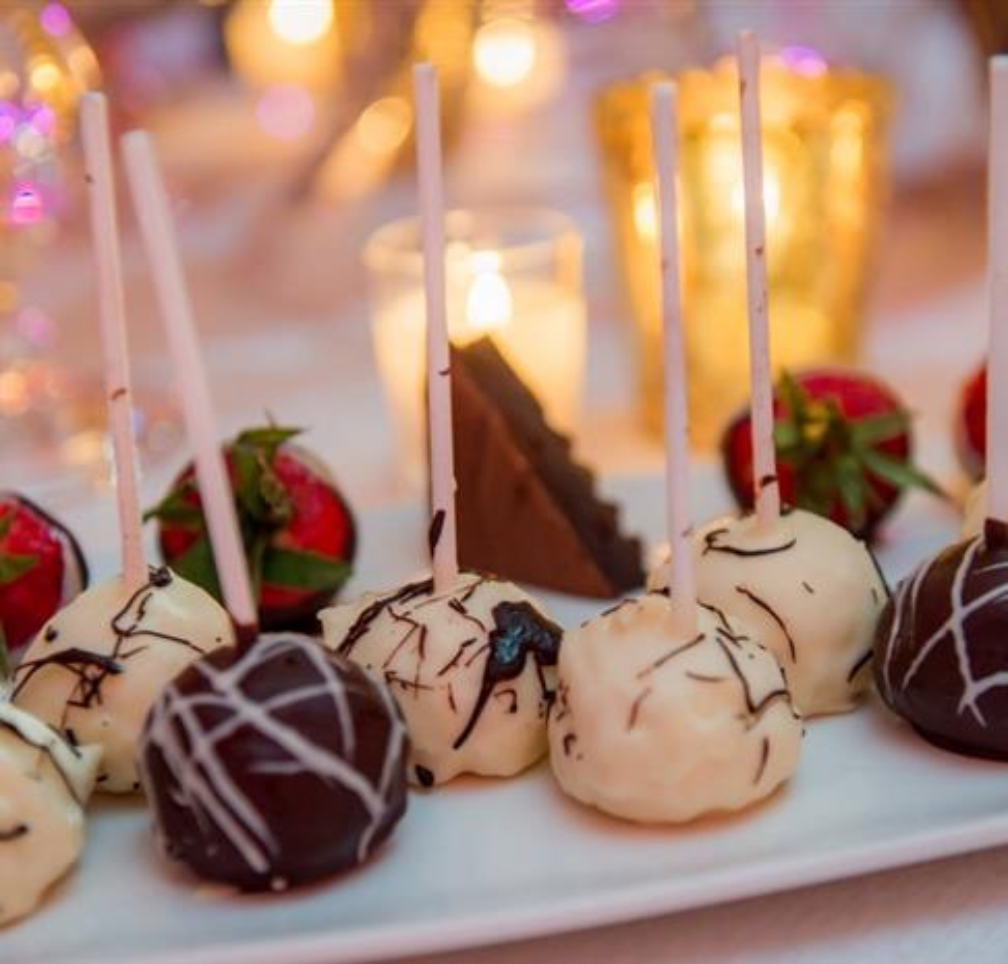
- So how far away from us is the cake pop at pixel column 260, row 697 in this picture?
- Roughly 0.458 m.
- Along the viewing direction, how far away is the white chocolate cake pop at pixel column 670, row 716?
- Roughly 0.469 m.
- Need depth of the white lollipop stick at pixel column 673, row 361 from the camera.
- Roughly 0.469 m.
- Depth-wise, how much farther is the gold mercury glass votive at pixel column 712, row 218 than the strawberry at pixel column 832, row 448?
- Roughly 0.117 m.
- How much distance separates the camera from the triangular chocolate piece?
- Roughly 0.579 m.
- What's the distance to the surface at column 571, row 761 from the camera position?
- Roughly 0.479 m.
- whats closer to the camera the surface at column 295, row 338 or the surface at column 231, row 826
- The surface at column 231, row 826.
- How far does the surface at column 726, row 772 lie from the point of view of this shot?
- Roughly 0.471 m.
